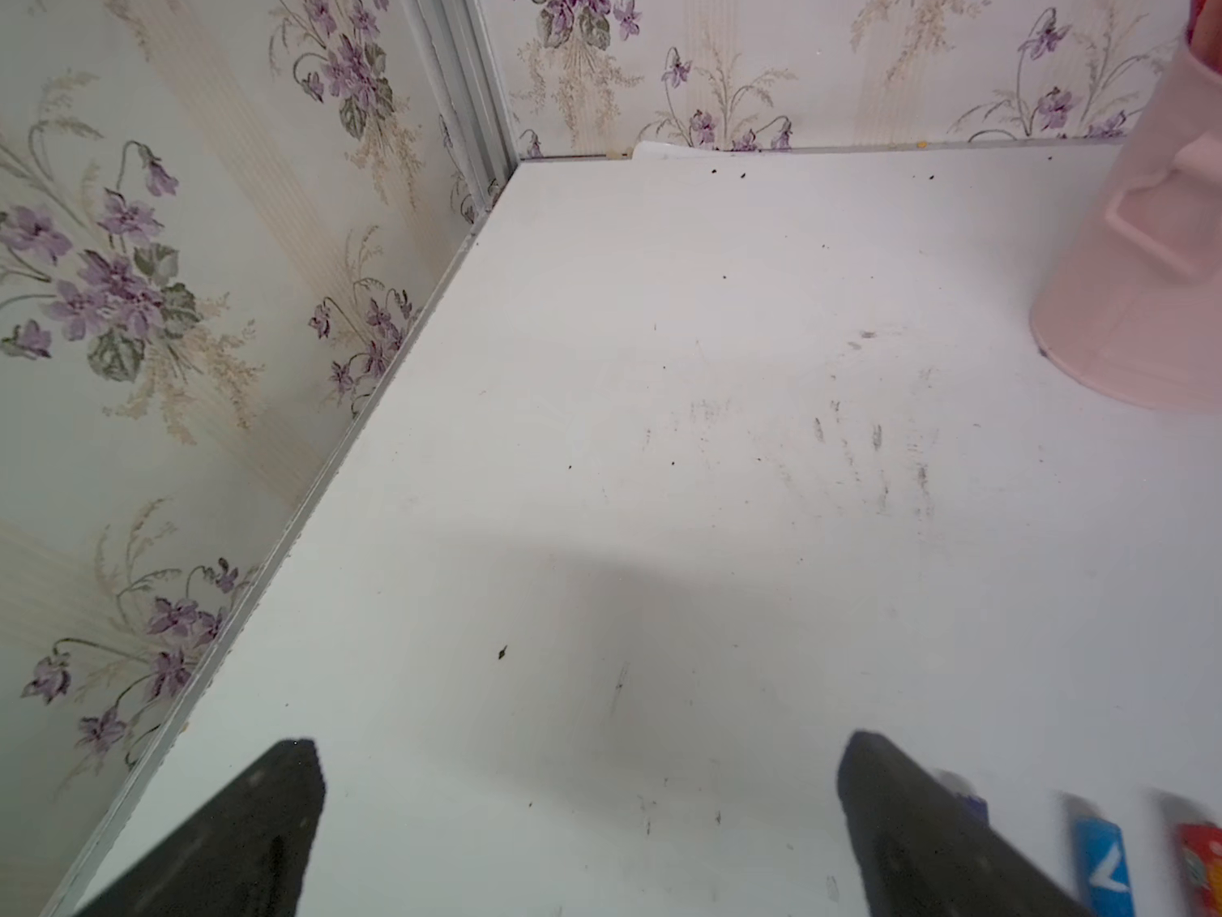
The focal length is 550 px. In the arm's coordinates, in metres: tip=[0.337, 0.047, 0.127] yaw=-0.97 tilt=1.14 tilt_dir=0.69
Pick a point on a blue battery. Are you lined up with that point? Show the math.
Blue battery: pixel (1096, 836)
Spot straight below the gripper: (651, 835)
Offset right in the image ≈ 0.130 m
Offset up in the image ≈ -0.004 m
Image right, in the arm's axes = (cos(yaw), sin(yaw)) = (cos(-0.97), sin(-0.97)) = (0.565, -0.825)
Image up, in the arm's axes = (-sin(yaw), cos(yaw)) = (0.825, 0.565)
Move = offset right * image right + offset up * image up = 0.130 * (0.565, -0.825) + (-0.004) * (0.825, 0.565) = (0.070, -0.110) m
Goal = tip + move = (0.337, 0.047) + (0.070, -0.110) = (0.407, -0.063) m
Distance to move = sqrt(0.070^2 + (-0.110)^2) = 0.130 m
Lined up (within 0.02 m)? 0.130 >= 0.02, so no
